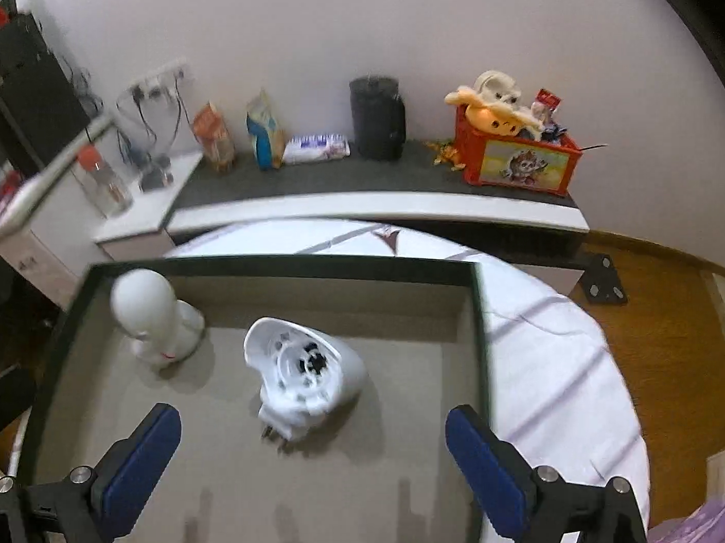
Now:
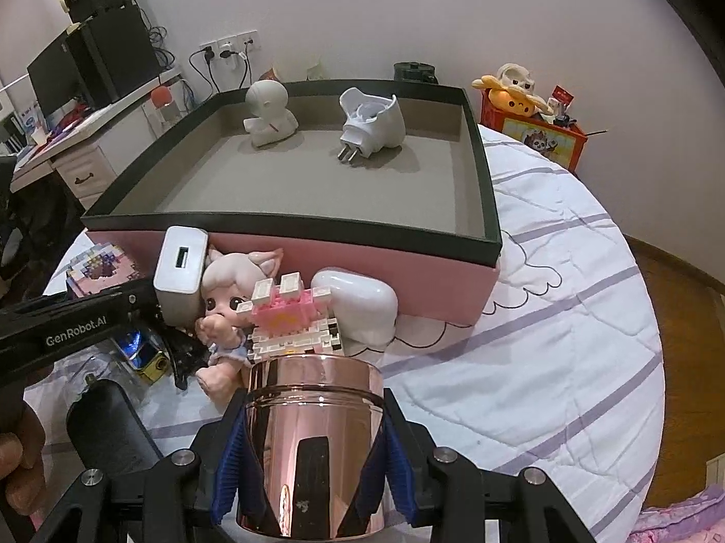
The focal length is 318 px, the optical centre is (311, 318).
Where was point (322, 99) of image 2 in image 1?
[233, 280]
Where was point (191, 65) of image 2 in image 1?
[120, 111]
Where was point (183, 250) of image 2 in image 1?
out of view
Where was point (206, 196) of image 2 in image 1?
hidden
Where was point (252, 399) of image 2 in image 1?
out of view
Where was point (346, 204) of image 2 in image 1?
[279, 539]
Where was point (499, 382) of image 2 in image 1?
out of view
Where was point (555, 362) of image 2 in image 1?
out of view
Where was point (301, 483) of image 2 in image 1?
out of view
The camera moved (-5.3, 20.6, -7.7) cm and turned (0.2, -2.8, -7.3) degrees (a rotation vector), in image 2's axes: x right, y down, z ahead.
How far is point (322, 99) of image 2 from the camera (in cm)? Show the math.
Match in image 1: (233, 280)
Lens distortion: too large to triangulate
Depth ≈ 28.1 cm
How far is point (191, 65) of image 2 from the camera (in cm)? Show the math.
Match in image 1: (120, 111)
Lens distortion: too large to triangulate
Depth ≈ 90.1 cm
